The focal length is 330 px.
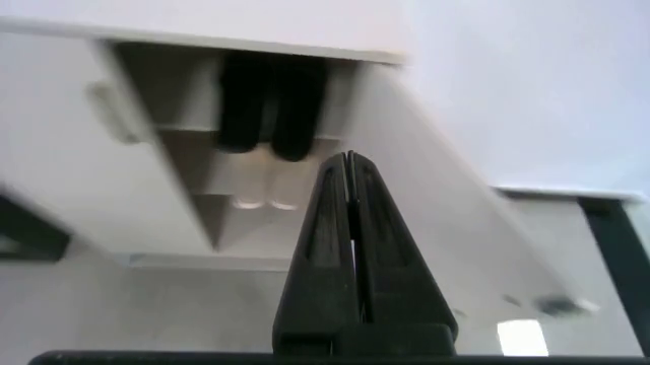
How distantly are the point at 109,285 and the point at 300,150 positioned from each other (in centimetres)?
76.7

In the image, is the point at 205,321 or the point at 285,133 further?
the point at 205,321

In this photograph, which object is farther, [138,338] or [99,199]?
[138,338]

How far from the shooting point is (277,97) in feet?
1.747

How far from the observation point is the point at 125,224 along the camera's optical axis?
724mm

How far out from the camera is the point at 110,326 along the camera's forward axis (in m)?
0.876

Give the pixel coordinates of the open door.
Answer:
[457,224]

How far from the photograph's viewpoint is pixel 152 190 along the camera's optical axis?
585 millimetres

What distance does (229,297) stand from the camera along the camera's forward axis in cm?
92.5

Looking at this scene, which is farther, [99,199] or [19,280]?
[19,280]

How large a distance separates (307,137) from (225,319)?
63.9 centimetres

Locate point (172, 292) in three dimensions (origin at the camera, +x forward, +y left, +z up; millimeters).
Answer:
(918, 417, -306)

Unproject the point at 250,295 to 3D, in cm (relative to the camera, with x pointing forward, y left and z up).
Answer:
(93.3, 20.4, -31.9)

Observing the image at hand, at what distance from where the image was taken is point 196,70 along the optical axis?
0.549 metres

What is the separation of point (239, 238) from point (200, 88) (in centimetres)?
45.5

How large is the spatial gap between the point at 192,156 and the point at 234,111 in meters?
0.271

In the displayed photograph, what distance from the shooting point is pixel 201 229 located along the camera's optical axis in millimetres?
724

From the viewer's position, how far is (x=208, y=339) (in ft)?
2.899
